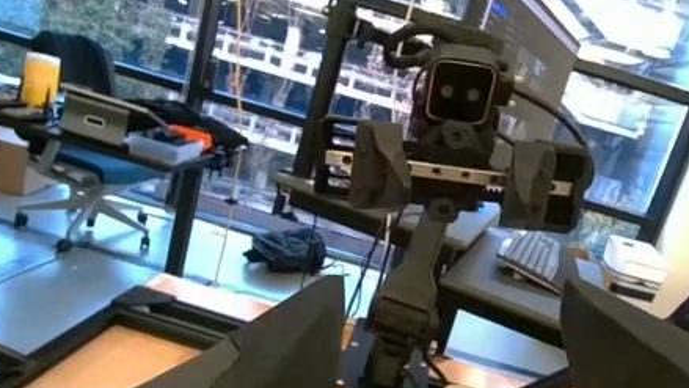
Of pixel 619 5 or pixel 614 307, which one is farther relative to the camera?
pixel 619 5

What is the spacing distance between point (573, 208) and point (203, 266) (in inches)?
106.12

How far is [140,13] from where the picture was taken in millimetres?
3543

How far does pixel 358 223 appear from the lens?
108.7cm

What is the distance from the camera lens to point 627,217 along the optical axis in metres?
3.163

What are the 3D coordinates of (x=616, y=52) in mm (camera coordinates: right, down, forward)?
(1705, -892, 3023)

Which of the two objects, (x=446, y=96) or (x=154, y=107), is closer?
(x=446, y=96)

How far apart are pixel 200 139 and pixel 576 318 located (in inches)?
89.04

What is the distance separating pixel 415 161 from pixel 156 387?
31.4 centimetres

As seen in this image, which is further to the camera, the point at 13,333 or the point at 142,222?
the point at 142,222

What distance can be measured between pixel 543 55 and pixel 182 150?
56.56 inches

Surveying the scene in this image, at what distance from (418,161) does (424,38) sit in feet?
0.399

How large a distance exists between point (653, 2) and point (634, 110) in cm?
65.7

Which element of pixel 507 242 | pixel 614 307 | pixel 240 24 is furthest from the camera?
pixel 240 24

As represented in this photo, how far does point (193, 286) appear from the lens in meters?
0.837

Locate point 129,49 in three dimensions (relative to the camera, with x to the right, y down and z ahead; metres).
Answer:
(-1.412, -0.957, 3.597)

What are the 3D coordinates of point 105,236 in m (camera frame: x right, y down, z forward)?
(-1.349, 0.246, 3.072)

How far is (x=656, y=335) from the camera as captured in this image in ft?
0.229

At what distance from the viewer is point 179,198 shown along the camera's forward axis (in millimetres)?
2316

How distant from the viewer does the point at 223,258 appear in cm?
299.2

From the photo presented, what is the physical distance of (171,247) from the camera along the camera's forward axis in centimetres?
232.6

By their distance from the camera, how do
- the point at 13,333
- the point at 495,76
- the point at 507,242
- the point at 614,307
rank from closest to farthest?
the point at 614,307 < the point at 495,76 < the point at 507,242 < the point at 13,333

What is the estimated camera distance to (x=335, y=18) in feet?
3.620
